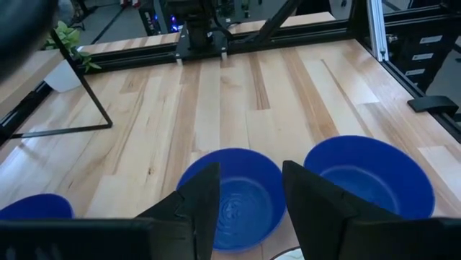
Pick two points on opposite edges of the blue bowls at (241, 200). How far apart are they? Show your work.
True size ≈ 11.5 cm
Edge pixels: (212, 152), (264, 238)
Size in the image = √((264 - 212)² + (238 - 152)²) = 100 px
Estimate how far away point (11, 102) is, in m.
0.252
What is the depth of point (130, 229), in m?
0.035
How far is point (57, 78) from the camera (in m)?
0.511
